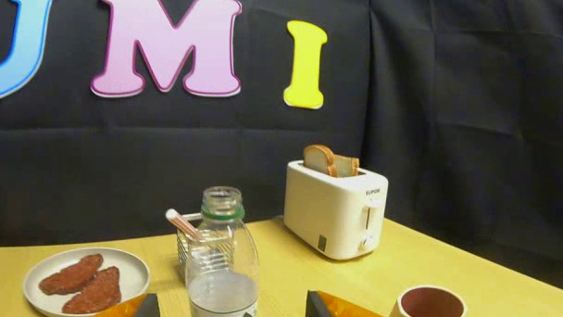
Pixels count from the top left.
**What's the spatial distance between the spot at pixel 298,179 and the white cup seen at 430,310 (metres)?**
0.392 m

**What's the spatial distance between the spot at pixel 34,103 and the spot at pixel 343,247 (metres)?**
0.658 m

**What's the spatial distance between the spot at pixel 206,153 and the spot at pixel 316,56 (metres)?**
0.516 m

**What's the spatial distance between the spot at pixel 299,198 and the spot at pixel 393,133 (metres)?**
0.681 m

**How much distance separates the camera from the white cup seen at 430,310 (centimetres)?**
26.7 cm

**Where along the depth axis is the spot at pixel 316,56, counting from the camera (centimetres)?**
91.7 cm

